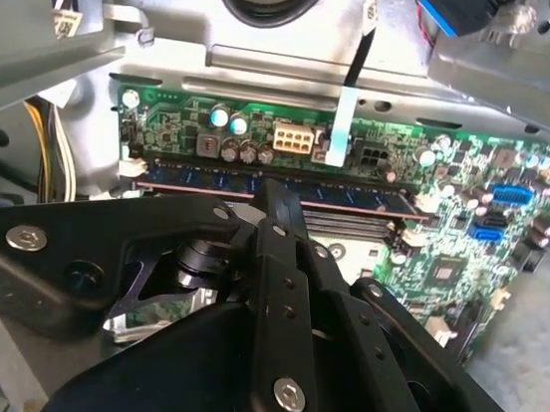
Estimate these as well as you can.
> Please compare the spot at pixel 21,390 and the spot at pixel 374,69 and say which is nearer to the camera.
the spot at pixel 21,390
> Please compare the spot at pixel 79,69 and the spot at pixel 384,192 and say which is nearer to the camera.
the spot at pixel 79,69
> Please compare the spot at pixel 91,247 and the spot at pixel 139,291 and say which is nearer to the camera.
the spot at pixel 91,247
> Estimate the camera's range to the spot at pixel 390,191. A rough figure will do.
0.21 meters
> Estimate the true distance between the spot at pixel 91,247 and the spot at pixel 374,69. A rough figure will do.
0.17 meters
